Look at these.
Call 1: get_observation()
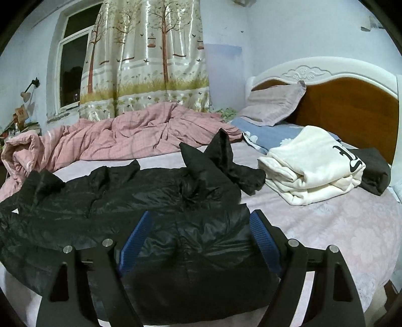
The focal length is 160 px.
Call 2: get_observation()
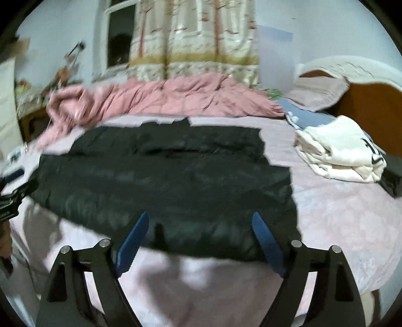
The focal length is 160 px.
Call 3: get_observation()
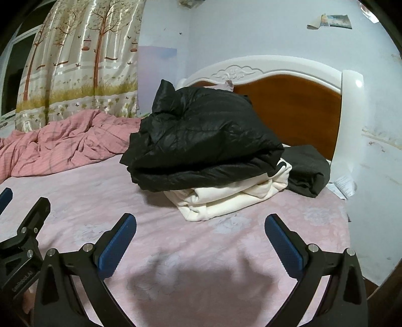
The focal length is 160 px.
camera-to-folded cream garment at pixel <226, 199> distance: 280mm.
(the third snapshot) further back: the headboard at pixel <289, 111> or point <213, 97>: The headboard at pixel <289, 111>.
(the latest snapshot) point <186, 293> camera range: 131mm.
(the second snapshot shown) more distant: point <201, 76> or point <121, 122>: Point <201, 76>.
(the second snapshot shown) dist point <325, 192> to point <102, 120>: 958mm.
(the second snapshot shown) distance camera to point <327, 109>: 608mm.
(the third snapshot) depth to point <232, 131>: 215mm.
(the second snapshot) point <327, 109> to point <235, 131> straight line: 749mm.
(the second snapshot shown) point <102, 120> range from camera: 686mm.
